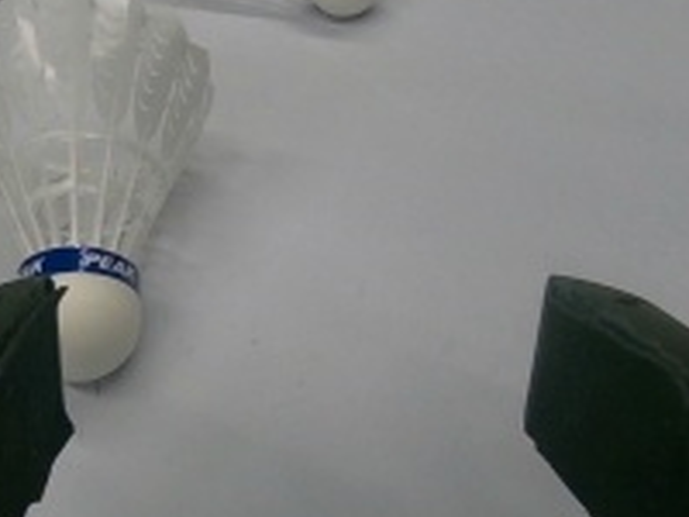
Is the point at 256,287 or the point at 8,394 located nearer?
the point at 8,394

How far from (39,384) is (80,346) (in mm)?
60

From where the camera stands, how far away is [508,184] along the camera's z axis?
19.6cm

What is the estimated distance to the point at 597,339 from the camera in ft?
0.29

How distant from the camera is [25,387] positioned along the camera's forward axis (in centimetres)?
7.7

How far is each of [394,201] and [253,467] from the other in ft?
0.27

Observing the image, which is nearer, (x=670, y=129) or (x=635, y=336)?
(x=635, y=336)

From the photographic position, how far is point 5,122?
15.4cm

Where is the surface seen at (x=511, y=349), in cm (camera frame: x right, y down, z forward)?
(3.4, 1.9, 15.9)

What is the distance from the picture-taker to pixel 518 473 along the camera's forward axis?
0.14m

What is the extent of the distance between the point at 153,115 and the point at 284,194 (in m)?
0.04

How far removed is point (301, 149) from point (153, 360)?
3.07 inches

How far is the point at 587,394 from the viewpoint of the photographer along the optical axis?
0.09 m

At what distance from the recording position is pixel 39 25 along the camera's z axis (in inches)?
6.16

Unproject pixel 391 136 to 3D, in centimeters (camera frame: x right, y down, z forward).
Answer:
(1.2, -3.3, 21.2)

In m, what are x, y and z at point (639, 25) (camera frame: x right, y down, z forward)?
(0.088, -0.070, 0.246)

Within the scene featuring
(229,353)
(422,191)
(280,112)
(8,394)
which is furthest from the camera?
(280,112)

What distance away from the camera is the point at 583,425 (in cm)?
9.0

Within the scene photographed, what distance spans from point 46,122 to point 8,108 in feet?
0.03

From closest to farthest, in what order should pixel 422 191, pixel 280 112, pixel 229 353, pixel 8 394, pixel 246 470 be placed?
pixel 8 394 < pixel 246 470 < pixel 229 353 < pixel 422 191 < pixel 280 112

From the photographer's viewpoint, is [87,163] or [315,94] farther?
[315,94]

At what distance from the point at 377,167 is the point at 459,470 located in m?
0.09

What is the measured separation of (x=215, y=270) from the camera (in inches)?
6.98
